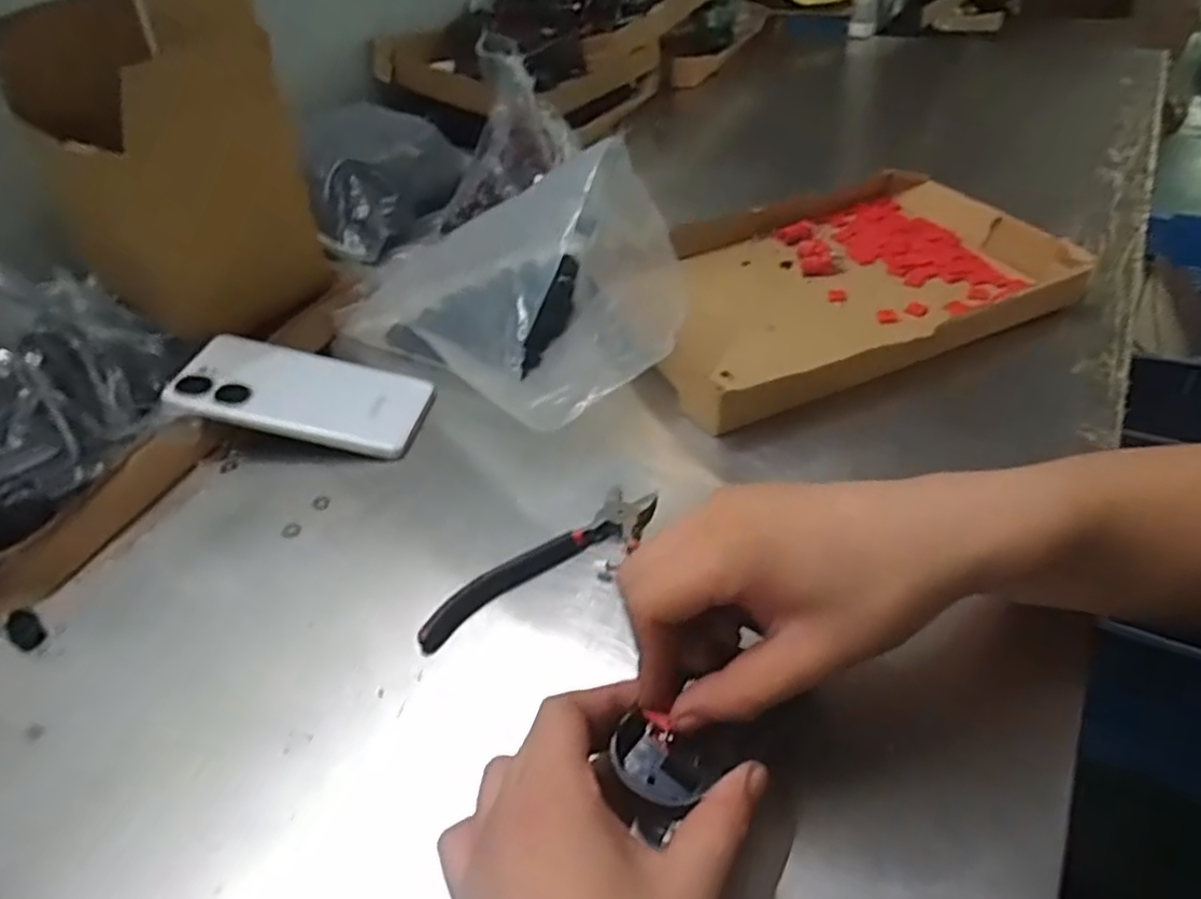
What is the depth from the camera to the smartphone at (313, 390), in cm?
50.6
